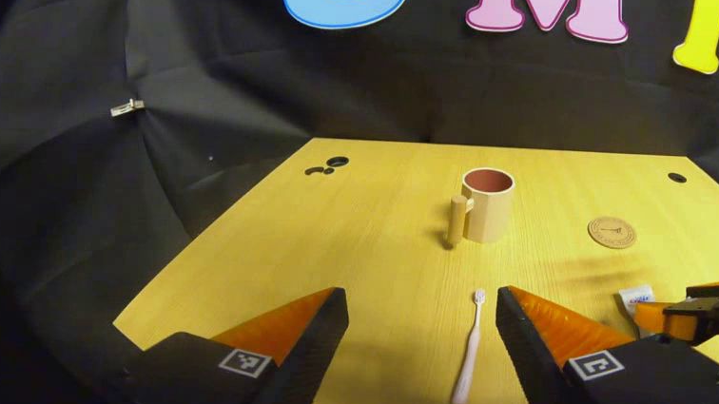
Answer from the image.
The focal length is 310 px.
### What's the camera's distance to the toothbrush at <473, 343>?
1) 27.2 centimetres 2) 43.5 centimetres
1

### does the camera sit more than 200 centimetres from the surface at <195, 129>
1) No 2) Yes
1

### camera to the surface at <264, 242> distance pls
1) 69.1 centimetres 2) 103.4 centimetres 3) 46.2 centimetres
3

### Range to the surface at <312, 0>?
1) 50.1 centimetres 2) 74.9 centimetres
1

